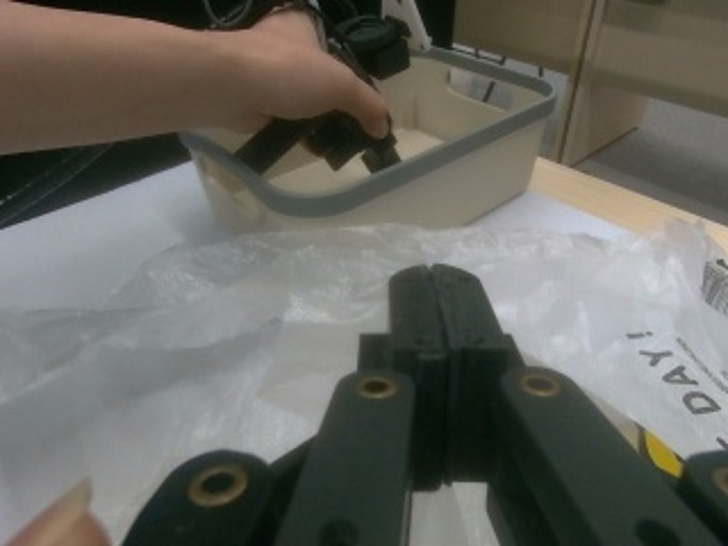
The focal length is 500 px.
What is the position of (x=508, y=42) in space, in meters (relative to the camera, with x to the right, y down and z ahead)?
(0.510, -0.812, 1.714)

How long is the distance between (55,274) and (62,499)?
0.194 m

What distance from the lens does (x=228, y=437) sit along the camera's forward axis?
26.8 cm

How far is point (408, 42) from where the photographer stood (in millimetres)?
363

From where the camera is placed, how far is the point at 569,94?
1.620 metres

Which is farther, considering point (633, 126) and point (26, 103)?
point (633, 126)

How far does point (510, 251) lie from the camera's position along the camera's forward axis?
0.353 meters

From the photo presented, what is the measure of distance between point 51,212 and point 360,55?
1.022 ft

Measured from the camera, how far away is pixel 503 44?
172.8 cm

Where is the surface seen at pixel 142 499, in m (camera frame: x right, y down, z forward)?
(-0.108, 0.110, 0.245)

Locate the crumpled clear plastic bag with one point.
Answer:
(246, 296)

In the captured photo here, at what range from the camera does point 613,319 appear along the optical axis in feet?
0.962

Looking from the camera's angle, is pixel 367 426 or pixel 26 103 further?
pixel 26 103

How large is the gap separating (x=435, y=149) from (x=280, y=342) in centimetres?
16.0

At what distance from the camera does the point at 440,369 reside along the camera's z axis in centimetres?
7.7

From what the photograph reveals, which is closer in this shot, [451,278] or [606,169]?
[451,278]

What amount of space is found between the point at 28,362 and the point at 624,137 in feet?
7.200

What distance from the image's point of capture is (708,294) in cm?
27.5
